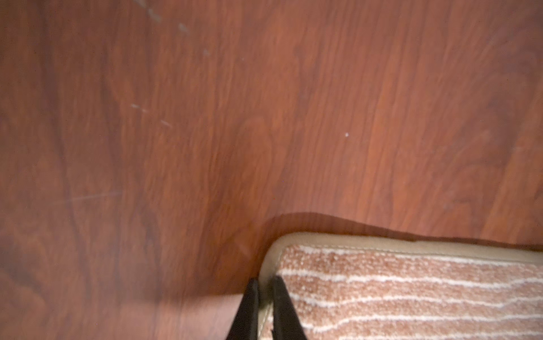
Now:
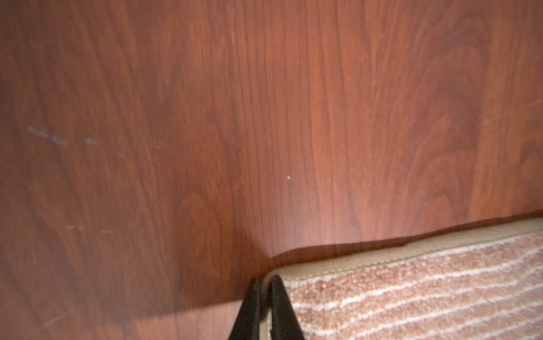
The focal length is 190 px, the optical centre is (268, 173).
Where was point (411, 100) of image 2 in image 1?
[466, 104]
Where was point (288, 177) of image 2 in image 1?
[346, 134]
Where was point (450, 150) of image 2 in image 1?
[484, 163]
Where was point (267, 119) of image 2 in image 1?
[345, 72]
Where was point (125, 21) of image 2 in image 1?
out of view
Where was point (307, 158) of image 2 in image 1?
[367, 123]
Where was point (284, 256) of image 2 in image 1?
[320, 210]
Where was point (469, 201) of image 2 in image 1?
[487, 217]
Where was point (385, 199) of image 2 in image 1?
[420, 189]
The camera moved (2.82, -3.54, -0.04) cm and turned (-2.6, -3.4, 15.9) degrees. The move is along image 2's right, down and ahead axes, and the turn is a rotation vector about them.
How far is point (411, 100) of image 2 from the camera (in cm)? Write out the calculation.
Match in image 1: (466, 104)
Lens distortion: small
Without the rotation = (466, 104) rotated by (2.6, 3.4, -15.9) degrees = (466, 31)
Disparity in y = 31 - 100 = -69 px
Pixels from centre = 31 - 173 = -142 px
Depth = (focal length * move down - pixels from centre * move ahead) / disparity = (190 * (-3.54) - (-142) * (-0.04)) / (-69) = (-672.6 - 5.68) / (-69) = -678.28 / (-69) = 9.8 cm
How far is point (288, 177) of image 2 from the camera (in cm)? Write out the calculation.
Match in image 1: (346, 134)
Lens distortion: small
Without the rotation = (346, 134) rotated by (2.6, 3.4, -15.9) degrees = (345, 102)
Disparity in y = 102 - 177 = -75 px
Pixels from centre = 102 - 173 = -71 px
Depth = (focal length * move down - pixels from centre * move ahead) / disparity = (190 * (-3.54) - (-71) * (-0.04)) / (-75) = (-672.6 - 2.84) / (-75) = -675.44 / (-75) = 9.0 cm
